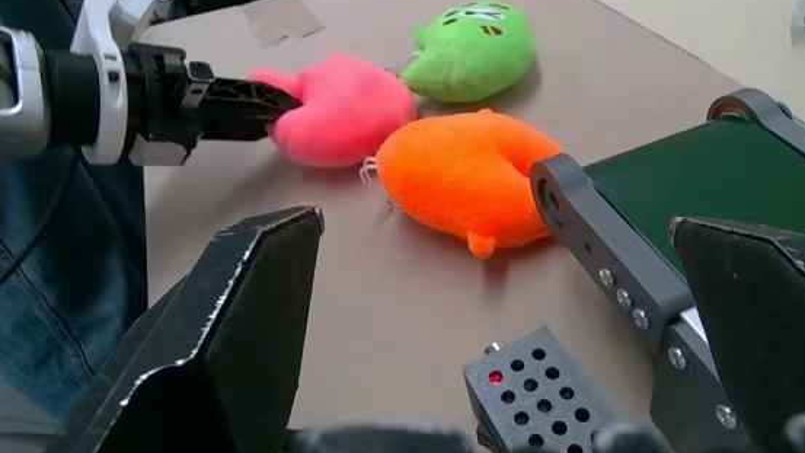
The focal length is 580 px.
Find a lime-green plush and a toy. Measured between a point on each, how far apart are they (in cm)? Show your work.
Lime-green plush: at (476, 47), depth ≈ 39.6 cm
Toy: at (357, 102), depth ≈ 36.1 cm
Offset across the image ≈ 8.8 cm
Depth offset = 39.6 - 36.1 = 3.5 cm
Straight-line distance = √(offset across the image² + depth offset²) = √(8.8² + 3.5²) = 9.5 cm
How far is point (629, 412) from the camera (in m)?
0.241
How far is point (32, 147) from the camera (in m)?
0.287
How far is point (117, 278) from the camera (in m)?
0.759
